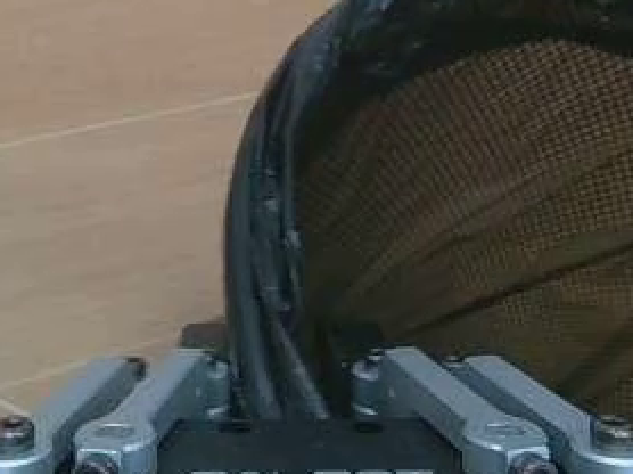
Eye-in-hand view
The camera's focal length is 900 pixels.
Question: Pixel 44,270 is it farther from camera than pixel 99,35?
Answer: nope

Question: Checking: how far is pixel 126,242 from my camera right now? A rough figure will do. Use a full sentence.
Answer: The depth of pixel 126,242 is 48 cm.

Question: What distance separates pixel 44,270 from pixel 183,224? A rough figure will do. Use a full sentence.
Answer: Between pixel 44,270 and pixel 183,224, the distance is 8 cm.

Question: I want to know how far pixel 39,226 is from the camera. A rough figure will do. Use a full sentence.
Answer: The distance between the lens and pixel 39,226 is 48 cm.

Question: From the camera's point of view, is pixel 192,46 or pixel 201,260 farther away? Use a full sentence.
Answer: Looking at pixel 201,260 and pixel 192,46, the one further back is pixel 192,46.

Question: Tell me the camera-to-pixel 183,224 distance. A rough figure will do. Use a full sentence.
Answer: The camera is separated from pixel 183,224 by 50 cm.

